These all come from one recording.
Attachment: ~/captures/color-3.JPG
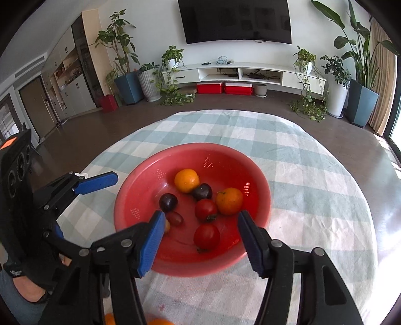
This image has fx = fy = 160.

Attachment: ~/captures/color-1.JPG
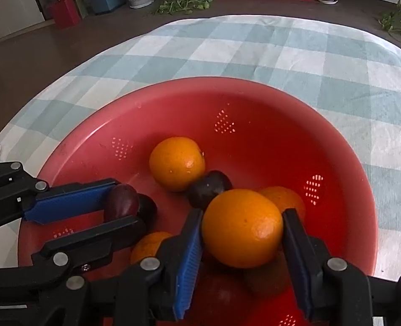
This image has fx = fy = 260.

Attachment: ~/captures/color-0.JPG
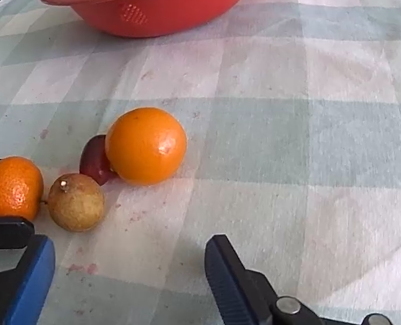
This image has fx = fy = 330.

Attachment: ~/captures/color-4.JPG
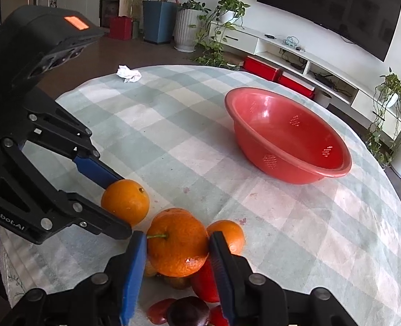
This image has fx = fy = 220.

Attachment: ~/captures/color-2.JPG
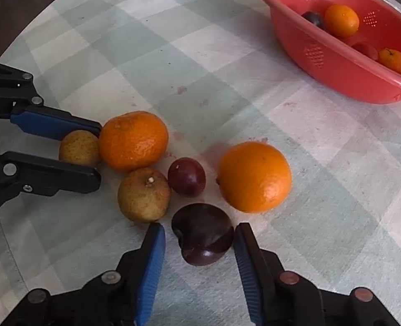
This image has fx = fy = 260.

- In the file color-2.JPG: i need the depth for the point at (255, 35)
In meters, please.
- 0.214 m
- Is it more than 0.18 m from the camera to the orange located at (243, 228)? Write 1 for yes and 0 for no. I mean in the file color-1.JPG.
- 0
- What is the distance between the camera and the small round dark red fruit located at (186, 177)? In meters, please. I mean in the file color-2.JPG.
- 0.126 m
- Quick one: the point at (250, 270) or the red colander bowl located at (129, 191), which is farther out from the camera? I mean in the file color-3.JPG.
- the red colander bowl located at (129, 191)
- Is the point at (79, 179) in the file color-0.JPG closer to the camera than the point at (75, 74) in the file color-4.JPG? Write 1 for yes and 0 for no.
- 1
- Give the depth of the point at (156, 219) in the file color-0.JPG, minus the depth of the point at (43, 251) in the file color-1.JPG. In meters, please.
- 0.049 m
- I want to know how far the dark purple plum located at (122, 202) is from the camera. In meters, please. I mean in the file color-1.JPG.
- 0.134 m
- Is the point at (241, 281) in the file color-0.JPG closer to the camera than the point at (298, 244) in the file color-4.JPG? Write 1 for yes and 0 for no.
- 1
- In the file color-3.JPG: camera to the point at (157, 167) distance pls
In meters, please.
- 0.242 m
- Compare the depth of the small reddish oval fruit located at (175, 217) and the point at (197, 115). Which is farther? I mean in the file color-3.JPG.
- the point at (197, 115)
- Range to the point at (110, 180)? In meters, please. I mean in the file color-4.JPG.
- 0.172 m
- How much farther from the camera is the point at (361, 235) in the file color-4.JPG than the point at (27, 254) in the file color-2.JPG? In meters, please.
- 0.125 m
